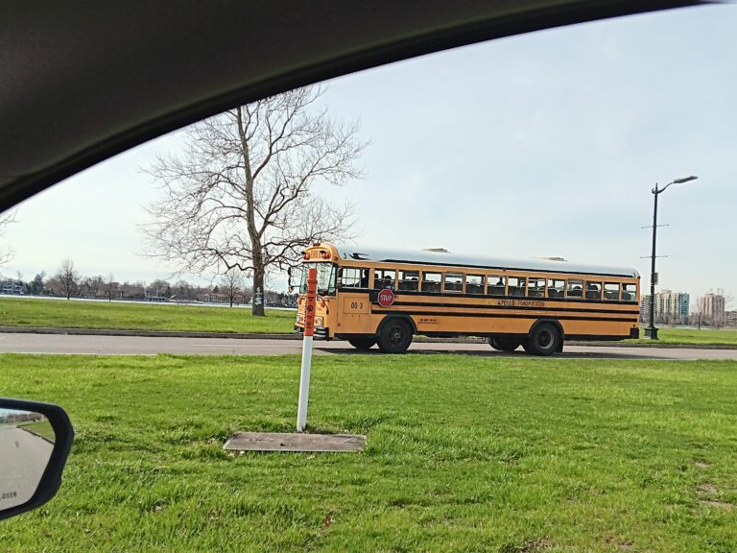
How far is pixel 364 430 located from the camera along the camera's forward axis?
611 centimetres

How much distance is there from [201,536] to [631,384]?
335 inches

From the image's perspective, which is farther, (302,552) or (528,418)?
(528,418)

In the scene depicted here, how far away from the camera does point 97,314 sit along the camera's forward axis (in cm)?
2061

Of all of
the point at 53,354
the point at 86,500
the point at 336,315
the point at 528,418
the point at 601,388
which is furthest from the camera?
the point at 336,315

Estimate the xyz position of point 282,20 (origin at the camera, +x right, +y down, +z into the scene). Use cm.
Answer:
(-18, -53, 136)

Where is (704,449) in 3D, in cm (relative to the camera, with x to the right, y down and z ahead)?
(300, 155, 559)

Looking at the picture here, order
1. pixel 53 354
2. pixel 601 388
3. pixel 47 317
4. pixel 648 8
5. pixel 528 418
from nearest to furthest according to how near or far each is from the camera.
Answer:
1. pixel 648 8
2. pixel 528 418
3. pixel 601 388
4. pixel 53 354
5. pixel 47 317

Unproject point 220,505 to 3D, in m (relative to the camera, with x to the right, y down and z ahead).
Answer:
(-0.89, 1.38, 3.96)

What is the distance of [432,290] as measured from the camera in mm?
15774

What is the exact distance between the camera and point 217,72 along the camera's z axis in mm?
1450

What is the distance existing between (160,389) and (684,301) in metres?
6.29

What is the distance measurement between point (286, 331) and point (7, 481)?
19234 millimetres

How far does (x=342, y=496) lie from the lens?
416 cm

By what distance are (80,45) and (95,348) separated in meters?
13.7

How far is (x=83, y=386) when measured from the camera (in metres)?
8.22

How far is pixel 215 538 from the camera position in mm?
3490

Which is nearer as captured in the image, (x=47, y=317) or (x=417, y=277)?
(x=417, y=277)

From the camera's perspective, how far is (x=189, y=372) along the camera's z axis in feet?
32.3

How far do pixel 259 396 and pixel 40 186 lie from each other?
21.8 feet

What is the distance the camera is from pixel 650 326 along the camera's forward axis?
2491 cm

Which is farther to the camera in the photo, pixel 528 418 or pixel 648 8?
pixel 528 418

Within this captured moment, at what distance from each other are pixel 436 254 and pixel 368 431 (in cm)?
1031
